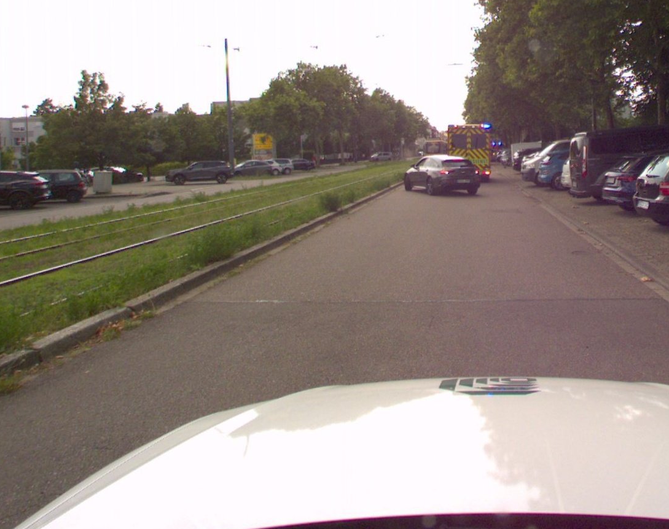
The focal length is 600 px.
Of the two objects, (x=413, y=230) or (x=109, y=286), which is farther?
(x=413, y=230)

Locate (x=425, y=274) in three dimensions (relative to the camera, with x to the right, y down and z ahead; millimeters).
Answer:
(1197, 146, 7723)

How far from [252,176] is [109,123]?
447 inches

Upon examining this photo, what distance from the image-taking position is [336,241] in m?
10.8

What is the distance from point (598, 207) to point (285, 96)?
4675cm

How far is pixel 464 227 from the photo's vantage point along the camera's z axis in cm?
1212

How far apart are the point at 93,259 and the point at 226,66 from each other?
138 ft

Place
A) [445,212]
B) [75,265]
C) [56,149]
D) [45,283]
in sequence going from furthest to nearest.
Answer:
[56,149], [445,212], [75,265], [45,283]

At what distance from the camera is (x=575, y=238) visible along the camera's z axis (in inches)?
394

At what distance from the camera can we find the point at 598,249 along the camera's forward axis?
8.82 metres

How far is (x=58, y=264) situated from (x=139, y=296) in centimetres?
422

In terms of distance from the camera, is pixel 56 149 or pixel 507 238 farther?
pixel 56 149

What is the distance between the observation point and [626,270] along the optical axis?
724cm

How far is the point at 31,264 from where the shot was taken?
34.2 ft

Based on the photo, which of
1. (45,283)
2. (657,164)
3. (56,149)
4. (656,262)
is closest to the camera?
(656,262)

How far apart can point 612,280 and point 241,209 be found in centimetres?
1292

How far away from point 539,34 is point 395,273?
12.3m

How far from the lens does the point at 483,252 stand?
912cm

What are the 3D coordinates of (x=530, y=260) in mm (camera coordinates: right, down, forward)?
(2794, -9, 8255)

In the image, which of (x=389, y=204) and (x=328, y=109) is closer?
(x=389, y=204)

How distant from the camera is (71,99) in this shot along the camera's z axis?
44.1 m

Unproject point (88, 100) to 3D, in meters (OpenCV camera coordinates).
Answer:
(-17.01, -11.83, 46.83)

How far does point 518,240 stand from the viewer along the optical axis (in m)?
10.1
